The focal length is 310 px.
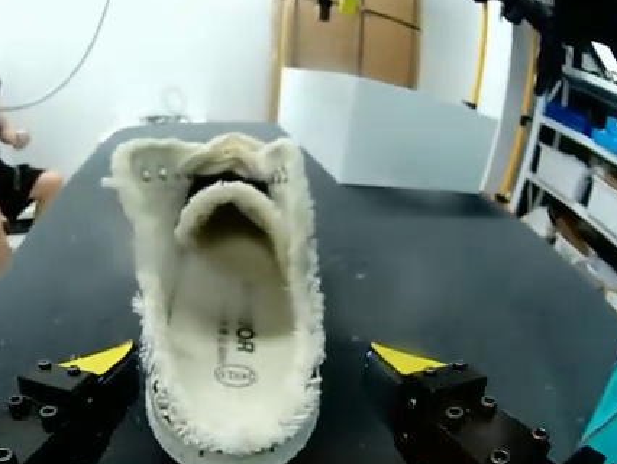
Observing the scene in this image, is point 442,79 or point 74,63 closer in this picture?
point 74,63

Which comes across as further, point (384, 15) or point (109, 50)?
point (384, 15)

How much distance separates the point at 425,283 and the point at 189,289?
0.18 meters

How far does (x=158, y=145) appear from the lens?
148 mm

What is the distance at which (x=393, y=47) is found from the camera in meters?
1.38

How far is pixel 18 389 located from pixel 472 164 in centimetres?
59.7

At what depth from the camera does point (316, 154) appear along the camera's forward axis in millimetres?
475

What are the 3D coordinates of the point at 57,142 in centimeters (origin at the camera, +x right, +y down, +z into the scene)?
(-128.0, -49.3, 115.6)

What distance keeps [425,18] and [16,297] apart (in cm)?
194.7

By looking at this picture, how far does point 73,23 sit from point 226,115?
38.57 inches

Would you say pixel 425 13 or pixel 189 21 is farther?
pixel 425 13

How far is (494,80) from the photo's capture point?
1552 mm

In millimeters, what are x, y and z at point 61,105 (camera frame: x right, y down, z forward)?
(-1206, -673, 1080)

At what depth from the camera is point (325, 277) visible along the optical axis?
0.23 metres

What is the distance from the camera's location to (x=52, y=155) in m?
1.18

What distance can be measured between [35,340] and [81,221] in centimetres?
15.2

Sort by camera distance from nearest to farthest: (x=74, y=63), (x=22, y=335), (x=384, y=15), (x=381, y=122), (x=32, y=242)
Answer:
1. (x=22, y=335)
2. (x=32, y=242)
3. (x=381, y=122)
4. (x=74, y=63)
5. (x=384, y=15)

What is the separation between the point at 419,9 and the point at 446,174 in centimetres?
151.4

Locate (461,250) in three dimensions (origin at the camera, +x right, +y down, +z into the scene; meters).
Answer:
(0.166, 0.018, 0.303)

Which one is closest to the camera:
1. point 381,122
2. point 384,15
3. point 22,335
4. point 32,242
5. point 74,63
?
point 22,335

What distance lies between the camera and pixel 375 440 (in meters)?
0.12

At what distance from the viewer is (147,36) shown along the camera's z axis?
42.88 inches

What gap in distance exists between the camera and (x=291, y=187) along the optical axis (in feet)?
0.46
